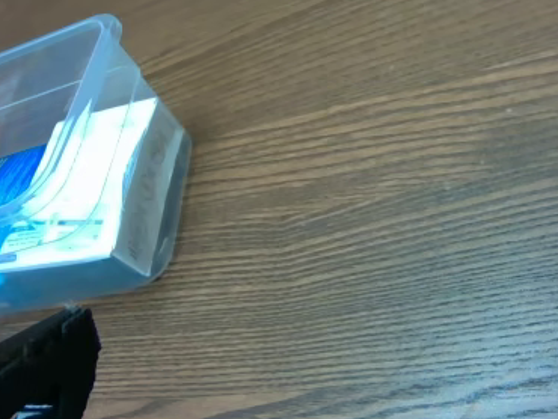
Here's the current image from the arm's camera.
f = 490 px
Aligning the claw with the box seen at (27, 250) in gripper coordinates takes 16.0 centimetres left and 8.4 centimetres down.
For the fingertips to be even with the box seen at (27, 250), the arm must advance 14.4 centimetres.
